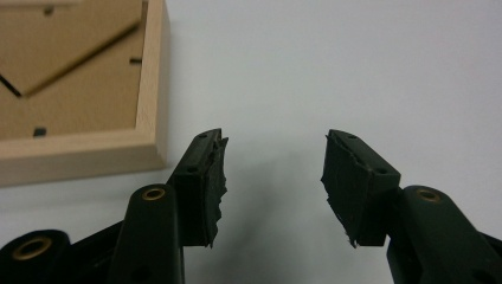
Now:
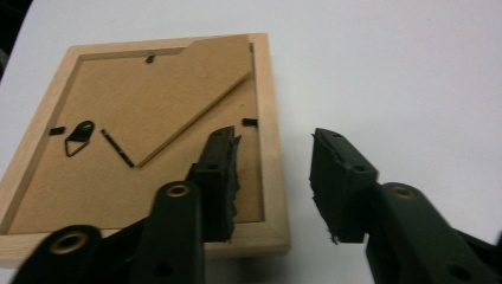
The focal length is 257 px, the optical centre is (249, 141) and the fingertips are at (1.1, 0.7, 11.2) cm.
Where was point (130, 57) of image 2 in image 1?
[27, 10]
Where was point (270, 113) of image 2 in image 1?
[155, 52]
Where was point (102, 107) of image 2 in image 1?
out of view
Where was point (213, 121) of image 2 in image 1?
[105, 62]
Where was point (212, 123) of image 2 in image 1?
[104, 64]
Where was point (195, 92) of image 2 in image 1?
[86, 35]
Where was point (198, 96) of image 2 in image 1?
[88, 38]
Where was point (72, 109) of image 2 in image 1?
out of view
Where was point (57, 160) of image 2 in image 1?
out of view
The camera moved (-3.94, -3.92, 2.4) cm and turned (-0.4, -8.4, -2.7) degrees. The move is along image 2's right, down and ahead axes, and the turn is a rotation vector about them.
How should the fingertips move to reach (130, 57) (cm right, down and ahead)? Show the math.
Match in image 1: (27, 10)
Lens distortion: small
With the camera's turn undone = (27, 10) rotated by (0.4, 8.4, 2.7) degrees = (91, 13)
Parallax in y = 13 - 57 = -44 px
Pixels from centre = 13 - 141 = -128 px
Depth = (focal length * move down - pixels from centre * move ahead) / parallax = (257 * (-3.92) - (-128) * 2.4) / (-44) = (-1007.44 - (-307.2)) / (-44) = -700.24 / (-44) = 15.9 cm
Right of the camera = (x - centre x) * depth / focal length = (130 - 249) * 15.9 / 257 = -7.4 cm
Down from the camera = (y - centre y) * depth / focal length = (57 - 141) * 15.9 / 257 = -5.2 cm
Offset = (right, down, depth) - fingertips = (-7.4, -5.2, 15.9) - (1.1, 0.7, 11.2) = (-8.5, -5.9, 4.7) cm
Is that point where the fingertips would close? no
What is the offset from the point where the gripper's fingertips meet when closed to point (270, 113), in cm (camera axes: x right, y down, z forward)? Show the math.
Match in image 1: (155, 52)
Lens distortion: small
With the camera's turn undone = (155, 52) rotated by (0.4, 8.4, 2.7) degrees = (200, 50)
Parallax in x = 200 - 270 = -70 px
Pixels from centre = 200 - 249 = -49 px
Depth = (focal length * move right - pixels from centre * move ahead) / parallax = (257 * (-3.94) - (-49) * 2.4) / (-70) = (-1012.58 - (-117.6)) / (-70) = -894.98 / (-70) = 12.8 cm
Right of the camera = (x - centre x) * depth / focal length = (270 - 249) * 12.8 / 257 = 1.0 cm
Down from the camera = (y - centre y) * depth / focal length = (113 - 141) * 12.8 / 257 = -1.4 cm
Offset = (right, down, depth) - fingertips = (1.0, -1.4, 12.8) - (1.1, 0.7, 11.2) = (-0.1, -2.1, 1.6) cm
Is that point where the fingertips would close? no
